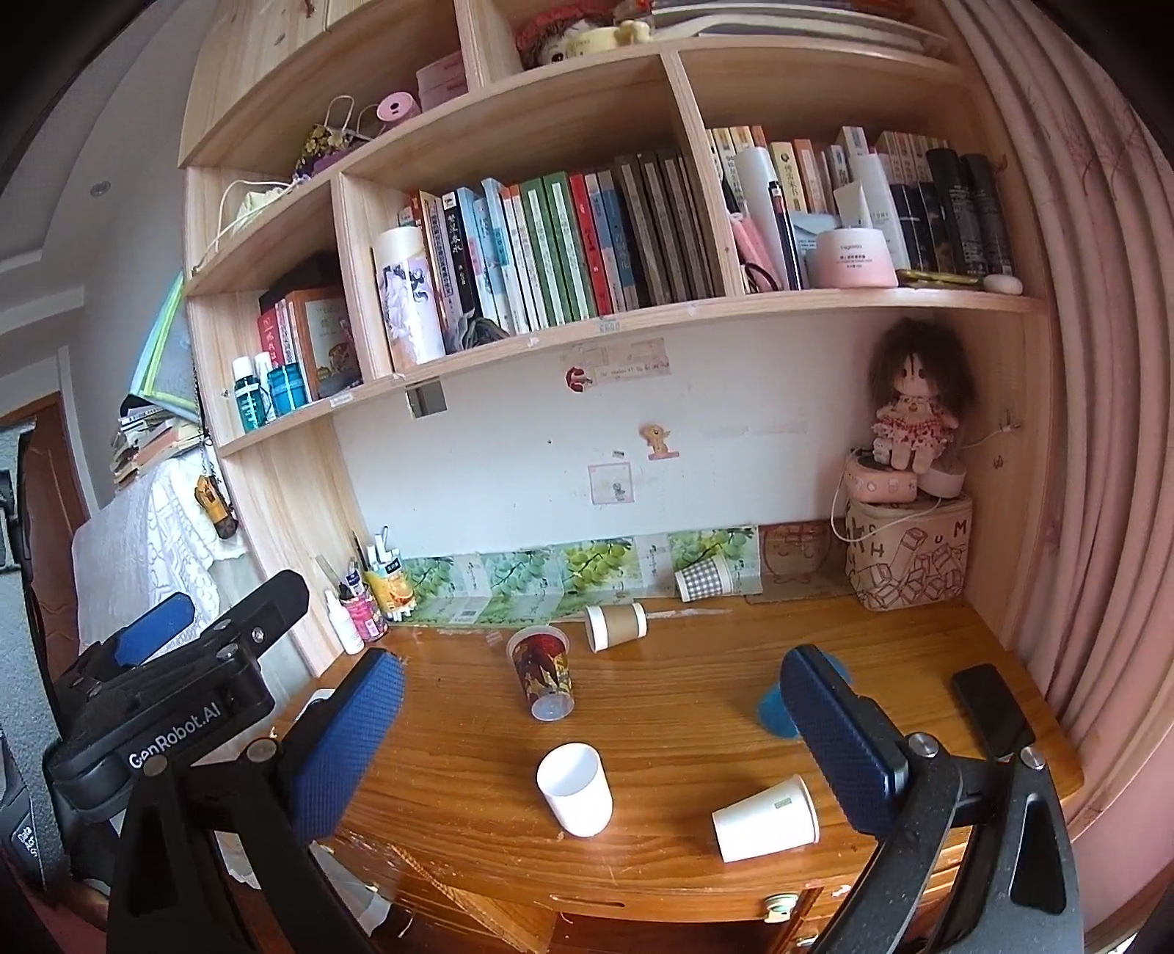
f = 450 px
(1) Can you tell me if the doll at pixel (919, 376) is right or left of the brown cup at pixel (536, 650) in this shot?
Solution: Right
(2) The white paper cup at pixel (572, 783) doesn't move, so does the brown cup at pixel (536, 650) have to travel farther from the camera or closer to the camera to get to it?
Solution: Closer
(3) Seen from the wrist camera, is moving the doll toward the white paper cup at pixel (572, 783) a move to the right or to the left?
Solution: Left
(4) Fingers open to 200 millimetres. Is the brown cup at pixel (536, 650) too wide for them?
Solution: No
(5) What vertical direction in the picture is the doll from the brown cup at pixel (536, 650), up or down?
Solution: Up
(6) Judging by the image, which way, down or up, should the white paper cup at pixel (572, 783) go to reach the doll?
Solution: Up
